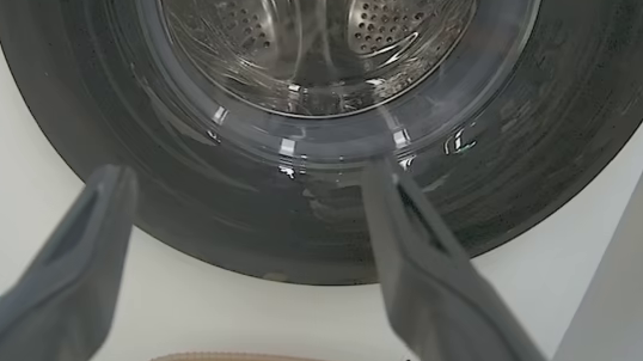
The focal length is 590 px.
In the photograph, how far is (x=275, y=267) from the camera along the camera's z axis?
498 millimetres

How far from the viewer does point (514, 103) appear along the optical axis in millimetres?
448

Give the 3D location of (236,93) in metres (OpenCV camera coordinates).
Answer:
(-0.072, -0.069, 0.480)

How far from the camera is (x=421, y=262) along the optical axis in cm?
8.9

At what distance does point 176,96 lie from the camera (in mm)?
446

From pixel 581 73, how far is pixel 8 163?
436 millimetres

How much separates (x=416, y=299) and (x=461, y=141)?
15.53 inches

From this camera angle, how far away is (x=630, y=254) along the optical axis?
0.982 metres

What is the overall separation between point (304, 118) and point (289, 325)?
8.12 inches

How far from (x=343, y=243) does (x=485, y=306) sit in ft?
1.347

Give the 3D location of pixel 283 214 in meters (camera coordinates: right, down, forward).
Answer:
(-0.032, 0.027, 0.479)

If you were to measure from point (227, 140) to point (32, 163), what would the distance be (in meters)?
0.158

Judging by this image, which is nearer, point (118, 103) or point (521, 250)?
point (118, 103)

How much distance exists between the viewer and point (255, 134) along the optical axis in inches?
19.45

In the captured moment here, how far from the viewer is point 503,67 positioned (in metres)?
0.452

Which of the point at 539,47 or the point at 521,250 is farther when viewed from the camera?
the point at 521,250

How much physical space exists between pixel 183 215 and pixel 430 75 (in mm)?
229

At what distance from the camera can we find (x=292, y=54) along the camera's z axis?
478mm

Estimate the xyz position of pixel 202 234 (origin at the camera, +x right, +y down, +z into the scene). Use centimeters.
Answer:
(-9.6, 4.3, 47.6)

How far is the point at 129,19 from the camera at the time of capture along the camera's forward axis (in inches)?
15.82
